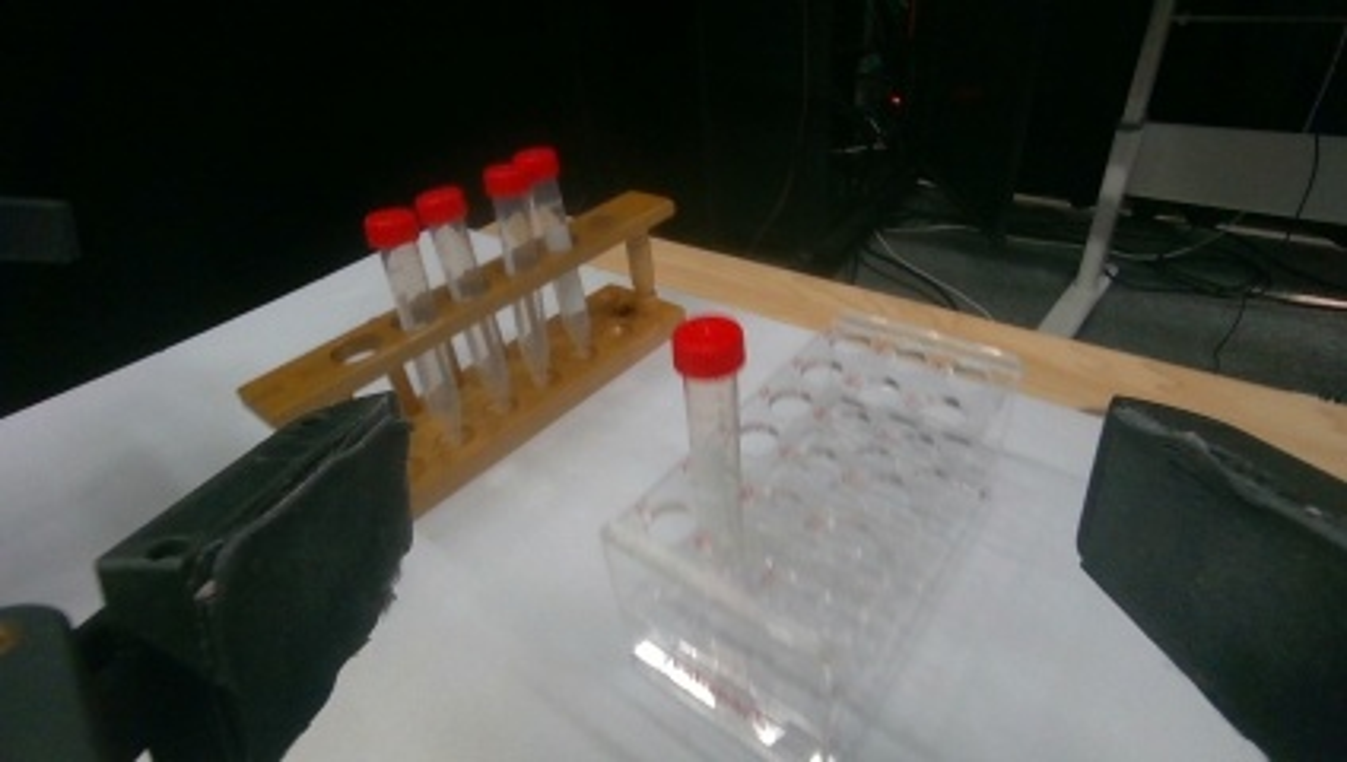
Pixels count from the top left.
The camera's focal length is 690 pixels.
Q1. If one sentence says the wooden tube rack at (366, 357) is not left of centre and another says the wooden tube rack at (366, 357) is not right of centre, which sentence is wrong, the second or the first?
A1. the first

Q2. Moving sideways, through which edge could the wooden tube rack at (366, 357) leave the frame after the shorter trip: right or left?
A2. left

